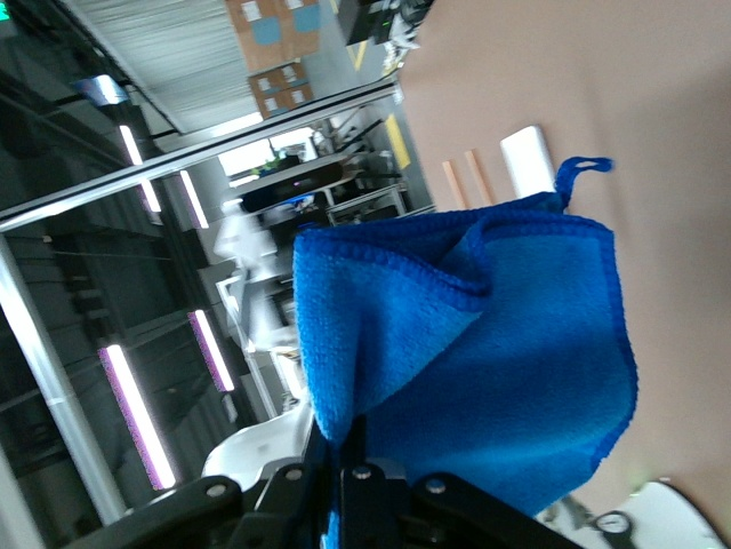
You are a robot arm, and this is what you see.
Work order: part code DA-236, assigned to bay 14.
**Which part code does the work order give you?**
DA-236

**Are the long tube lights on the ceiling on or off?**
They are on.

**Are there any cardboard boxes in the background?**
Yes, there are.

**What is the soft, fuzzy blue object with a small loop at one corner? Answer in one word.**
Cloth

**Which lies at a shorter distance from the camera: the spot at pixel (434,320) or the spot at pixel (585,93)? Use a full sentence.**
Comparing the spot at pixel (434,320) with the spot at pixel (585,93), the nearer to the camera is the spot at pixel (434,320).

